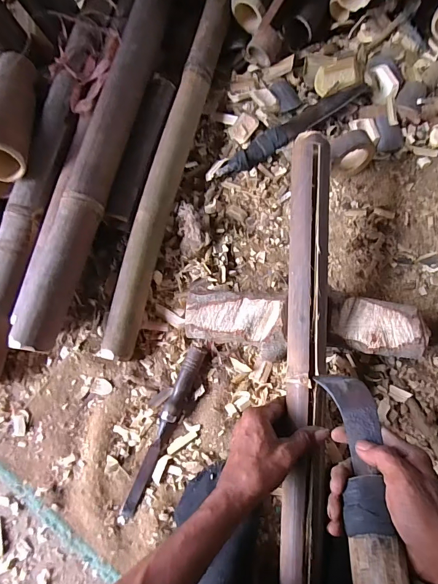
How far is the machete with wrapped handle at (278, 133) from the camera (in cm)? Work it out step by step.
Edges: (221, 178), (350, 87)
True size ≈ 25.9 cm
Size in the image = sqrt((350 - 221)^2 + (178 - 87)^2) = 158 px
Focal length ≈ 370 px
Distance from the camera = focal length * true size / size in the image = 370 * 25.9 / 158 = 60.7 cm
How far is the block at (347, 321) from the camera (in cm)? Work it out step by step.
Edges: (184, 323), (429, 333)
True size ≈ 35.2 cm
Size in the image = sqrt((429 - 184)^2 + (333 - 323)^2) = 245 px
Distance from the camera = focal length * true size / size in the image = 370 * 35.2 / 245 = 53.2 cm
